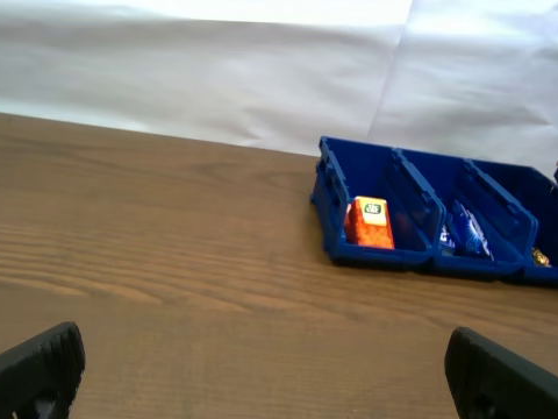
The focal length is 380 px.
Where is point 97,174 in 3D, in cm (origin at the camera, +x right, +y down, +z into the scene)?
(-23.1, -4.5, 46.4)

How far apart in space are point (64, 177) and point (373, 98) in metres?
0.441

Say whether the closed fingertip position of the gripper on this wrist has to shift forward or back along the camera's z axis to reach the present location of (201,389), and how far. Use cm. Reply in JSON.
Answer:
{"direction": "forward", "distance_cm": 15.9}

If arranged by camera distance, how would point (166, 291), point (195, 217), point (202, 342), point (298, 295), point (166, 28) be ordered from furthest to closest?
point (166, 28)
point (195, 217)
point (298, 295)
point (166, 291)
point (202, 342)

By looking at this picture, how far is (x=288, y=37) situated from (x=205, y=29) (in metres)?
0.117

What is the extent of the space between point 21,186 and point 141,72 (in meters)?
0.239

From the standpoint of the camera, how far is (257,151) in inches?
23.80

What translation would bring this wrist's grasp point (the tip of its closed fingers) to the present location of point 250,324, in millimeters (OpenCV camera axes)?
(-18, 59, 215)

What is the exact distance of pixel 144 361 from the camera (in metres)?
0.265

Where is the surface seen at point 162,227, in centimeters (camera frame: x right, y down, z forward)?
(-12.6, 1.9, 39.8)

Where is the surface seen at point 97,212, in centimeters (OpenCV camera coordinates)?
(-19.9, 0.3, 39.9)

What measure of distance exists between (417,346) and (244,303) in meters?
0.152

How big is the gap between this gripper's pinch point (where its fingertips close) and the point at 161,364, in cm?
20.1

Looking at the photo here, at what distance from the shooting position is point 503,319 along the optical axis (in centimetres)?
37.5

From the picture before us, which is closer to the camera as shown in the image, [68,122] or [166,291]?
[166,291]

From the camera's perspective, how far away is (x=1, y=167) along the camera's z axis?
439mm

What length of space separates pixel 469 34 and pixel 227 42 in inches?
13.20

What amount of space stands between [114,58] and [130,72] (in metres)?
0.029

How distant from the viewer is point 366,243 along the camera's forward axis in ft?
1.279

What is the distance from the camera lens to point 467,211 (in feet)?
1.448

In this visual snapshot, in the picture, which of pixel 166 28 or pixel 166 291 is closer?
pixel 166 291

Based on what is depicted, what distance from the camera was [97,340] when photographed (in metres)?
0.270

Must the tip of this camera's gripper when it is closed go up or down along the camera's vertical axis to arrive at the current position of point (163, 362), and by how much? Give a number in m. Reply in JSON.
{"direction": "down", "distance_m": 0.075}

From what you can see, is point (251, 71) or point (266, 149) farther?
point (266, 149)

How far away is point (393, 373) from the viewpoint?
298 millimetres

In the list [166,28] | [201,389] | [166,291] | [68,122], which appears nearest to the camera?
[201,389]

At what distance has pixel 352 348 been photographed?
1.018ft
